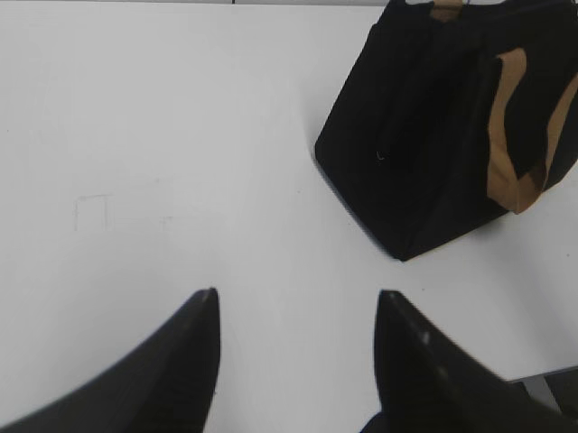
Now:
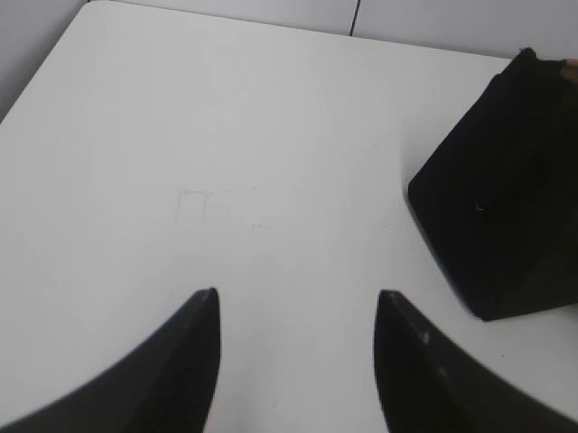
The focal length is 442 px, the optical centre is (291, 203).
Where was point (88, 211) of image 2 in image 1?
out of view
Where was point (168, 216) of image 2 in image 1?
[67, 227]
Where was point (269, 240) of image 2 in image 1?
[184, 229]
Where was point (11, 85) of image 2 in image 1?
out of view
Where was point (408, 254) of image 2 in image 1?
[325, 214]
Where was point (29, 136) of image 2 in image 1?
out of view
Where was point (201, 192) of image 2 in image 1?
[100, 193]
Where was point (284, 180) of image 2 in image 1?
[188, 164]
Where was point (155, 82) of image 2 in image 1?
[22, 81]
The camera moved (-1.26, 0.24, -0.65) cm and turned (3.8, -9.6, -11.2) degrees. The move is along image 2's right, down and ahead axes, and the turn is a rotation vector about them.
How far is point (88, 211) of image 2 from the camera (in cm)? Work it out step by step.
In image 1: out of view, so can't triangulate
Estimated depth ≈ 38.7 cm
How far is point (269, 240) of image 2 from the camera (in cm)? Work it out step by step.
In image 1: (184, 229)
Lens distortion: small
With the camera's turn undone = (184, 229) rotated by (-3.8, 9.6, 11.2) degrees = (254, 244)
Parallax in x = 254 - 269 = -15 px
Pixels from centre = 254 - 291 = -37 px
Depth = (focal length * move right - pixels from centre * move ahead) / parallax = (442 * (-1.26) - (-37) * (-0.65)) / (-15) = (-556.92 - 24.05) / (-15) = -580.97 / (-15) = 38.7 cm
